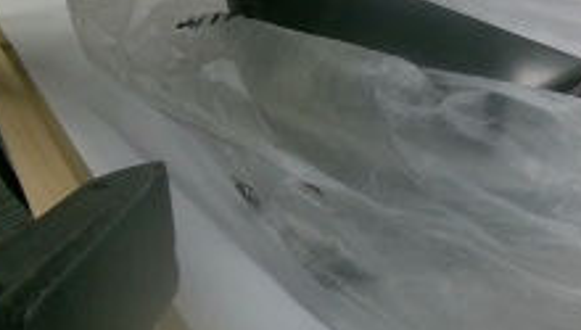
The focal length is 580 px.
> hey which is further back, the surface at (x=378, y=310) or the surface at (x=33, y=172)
surface at (x=33, y=172)
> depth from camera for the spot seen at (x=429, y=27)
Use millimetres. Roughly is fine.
213
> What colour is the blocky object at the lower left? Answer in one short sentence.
It is dark grey.
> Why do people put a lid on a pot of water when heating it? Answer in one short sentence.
A lid traps heat, so the water boils faster.
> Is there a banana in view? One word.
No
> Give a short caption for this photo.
Crumpled clear plastic on a white surface
